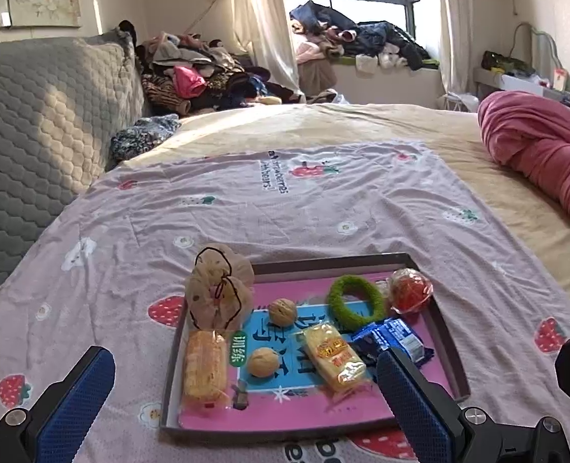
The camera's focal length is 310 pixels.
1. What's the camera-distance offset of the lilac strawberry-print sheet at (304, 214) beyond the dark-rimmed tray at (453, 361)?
Looks like 27.3 centimetres.
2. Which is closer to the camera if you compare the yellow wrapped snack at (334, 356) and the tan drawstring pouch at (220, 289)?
It's the yellow wrapped snack.
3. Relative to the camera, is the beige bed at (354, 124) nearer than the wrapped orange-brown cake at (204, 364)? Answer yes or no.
No.
